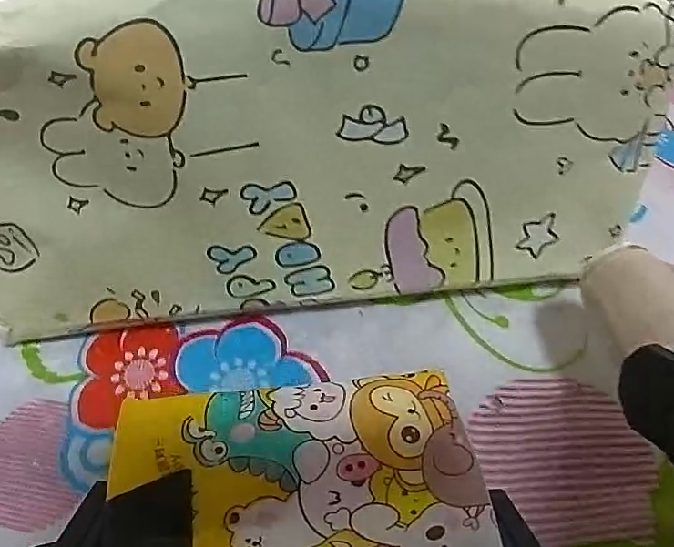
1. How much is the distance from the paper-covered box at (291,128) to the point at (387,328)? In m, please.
0.069 m
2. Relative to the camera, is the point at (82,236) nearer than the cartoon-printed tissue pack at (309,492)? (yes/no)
no
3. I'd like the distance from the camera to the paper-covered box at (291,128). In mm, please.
114 mm
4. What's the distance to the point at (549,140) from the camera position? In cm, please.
13.1 cm
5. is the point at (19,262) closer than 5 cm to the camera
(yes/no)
no
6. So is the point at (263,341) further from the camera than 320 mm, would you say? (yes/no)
no
